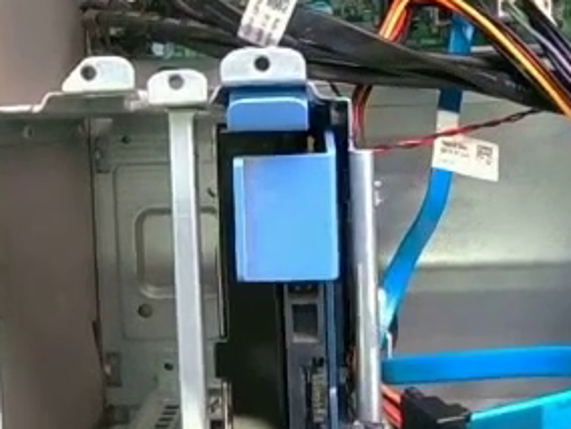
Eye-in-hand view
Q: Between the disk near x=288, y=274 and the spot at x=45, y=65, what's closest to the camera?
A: The disk near x=288, y=274.
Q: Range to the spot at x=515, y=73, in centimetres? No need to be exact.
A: ~25 cm.
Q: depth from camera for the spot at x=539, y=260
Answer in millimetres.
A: ~324 mm.
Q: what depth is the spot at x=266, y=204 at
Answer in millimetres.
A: ~164 mm.
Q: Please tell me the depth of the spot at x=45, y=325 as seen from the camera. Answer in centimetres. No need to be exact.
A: ~26 cm.
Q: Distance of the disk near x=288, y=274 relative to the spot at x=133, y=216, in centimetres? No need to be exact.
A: ~17 cm.
